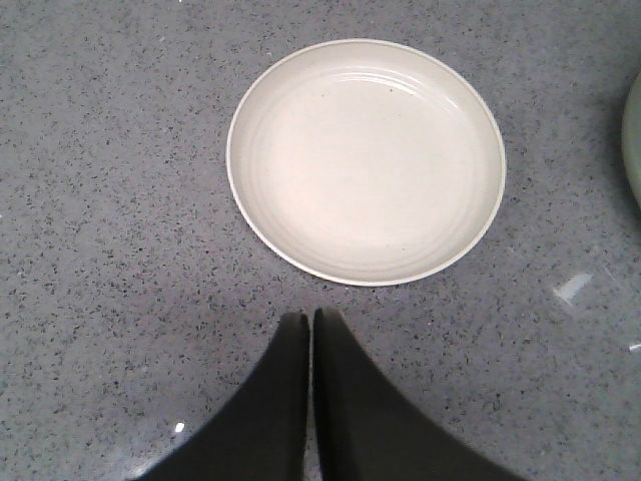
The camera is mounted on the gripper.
**For a two-finger grasp, how wide is the white plate? In cm, please. Number only.**
19.3

**Tell me how far into the scene the white plate sits, measured from the camera. In cm, please. Number only.**
37.1

